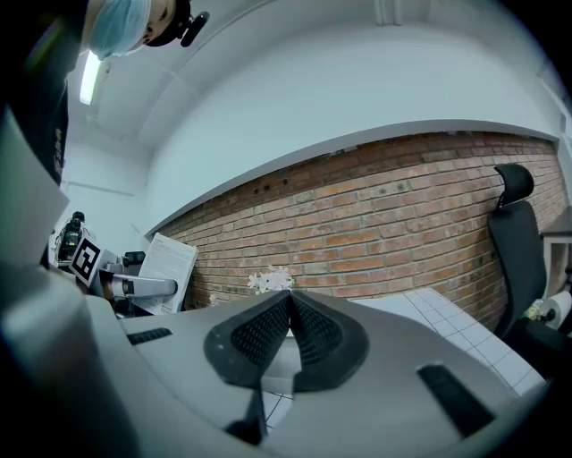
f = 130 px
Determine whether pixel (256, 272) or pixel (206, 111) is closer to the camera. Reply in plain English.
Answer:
The nearer one is pixel (256, 272).
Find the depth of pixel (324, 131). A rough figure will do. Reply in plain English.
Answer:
50 cm.
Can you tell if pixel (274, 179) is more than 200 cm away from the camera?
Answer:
nope
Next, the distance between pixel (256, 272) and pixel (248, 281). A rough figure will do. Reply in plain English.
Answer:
My estimate is 9 cm.
